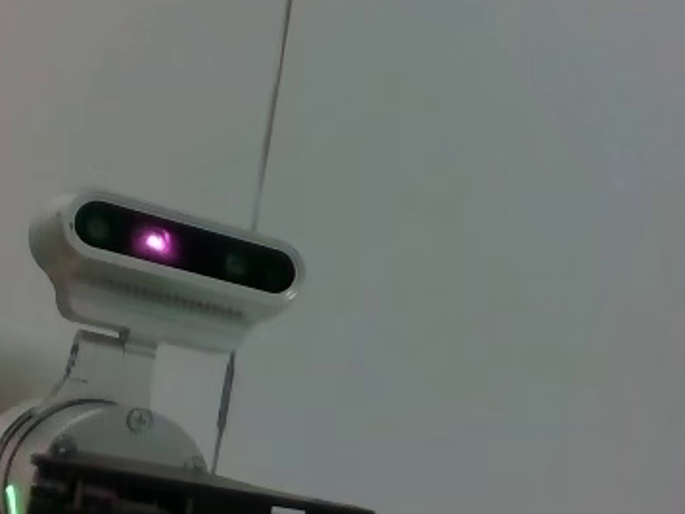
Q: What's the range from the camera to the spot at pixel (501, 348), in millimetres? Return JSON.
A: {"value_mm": 788}
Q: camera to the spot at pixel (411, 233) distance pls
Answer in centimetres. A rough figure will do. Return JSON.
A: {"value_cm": 77}
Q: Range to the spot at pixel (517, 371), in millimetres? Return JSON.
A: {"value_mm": 792}
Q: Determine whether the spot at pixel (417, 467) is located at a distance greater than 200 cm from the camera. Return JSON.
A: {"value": false}
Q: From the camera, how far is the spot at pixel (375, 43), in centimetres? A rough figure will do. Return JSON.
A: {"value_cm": 76}
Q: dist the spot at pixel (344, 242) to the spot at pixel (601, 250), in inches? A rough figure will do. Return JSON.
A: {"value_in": 7}
